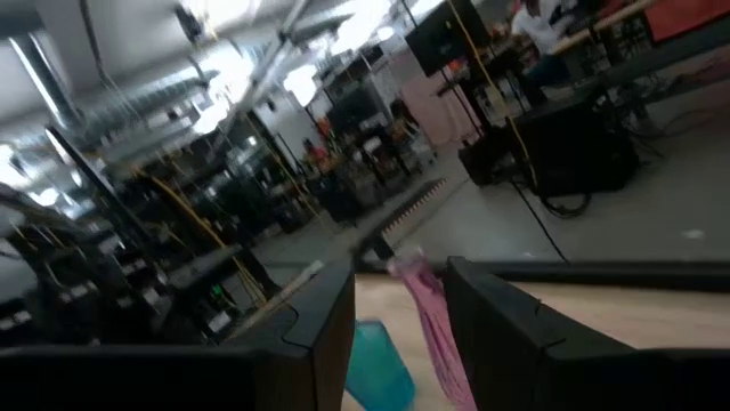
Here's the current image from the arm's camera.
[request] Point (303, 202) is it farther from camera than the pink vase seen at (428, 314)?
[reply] Yes
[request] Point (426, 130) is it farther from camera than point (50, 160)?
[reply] Yes
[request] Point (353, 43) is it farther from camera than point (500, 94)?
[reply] Yes
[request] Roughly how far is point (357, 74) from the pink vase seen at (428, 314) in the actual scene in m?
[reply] 5.2
